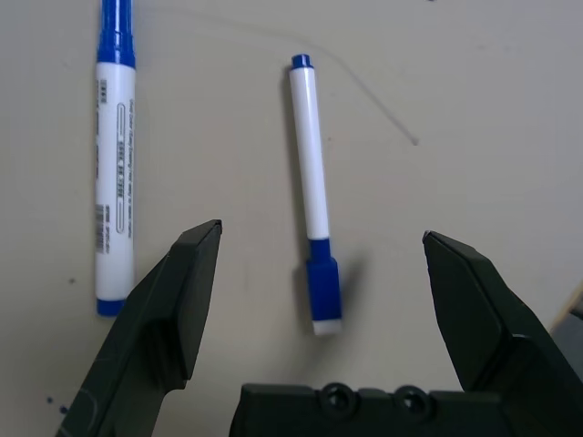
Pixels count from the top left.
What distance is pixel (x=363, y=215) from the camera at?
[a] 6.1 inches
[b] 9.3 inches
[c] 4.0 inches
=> a
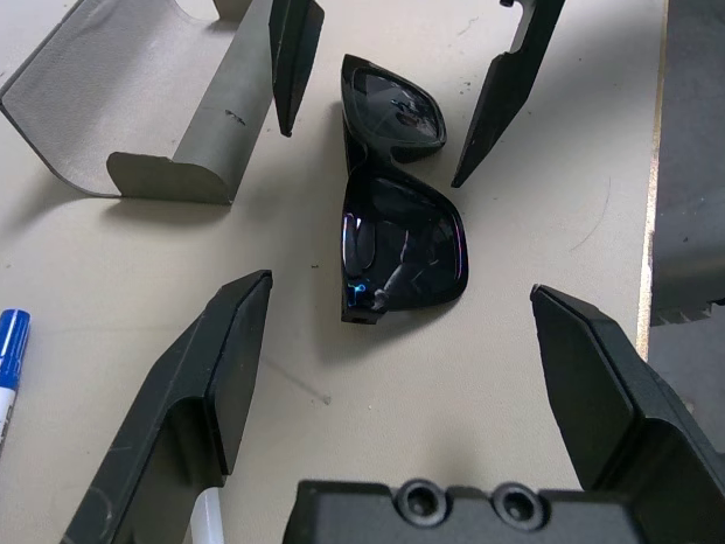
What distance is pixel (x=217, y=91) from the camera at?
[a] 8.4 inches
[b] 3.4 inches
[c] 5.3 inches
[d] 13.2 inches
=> a
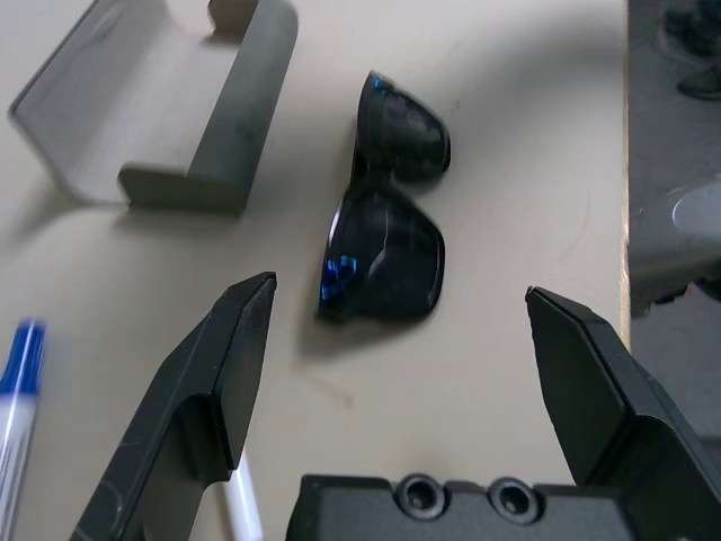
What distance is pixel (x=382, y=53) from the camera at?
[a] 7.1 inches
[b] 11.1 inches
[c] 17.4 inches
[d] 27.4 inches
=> b
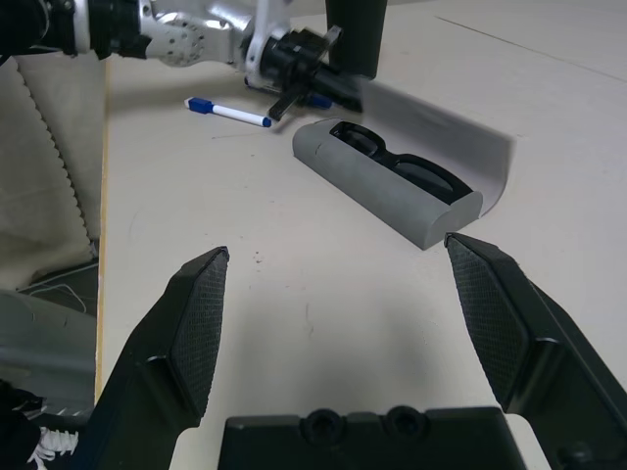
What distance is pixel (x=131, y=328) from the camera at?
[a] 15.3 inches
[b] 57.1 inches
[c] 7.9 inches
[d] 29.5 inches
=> c
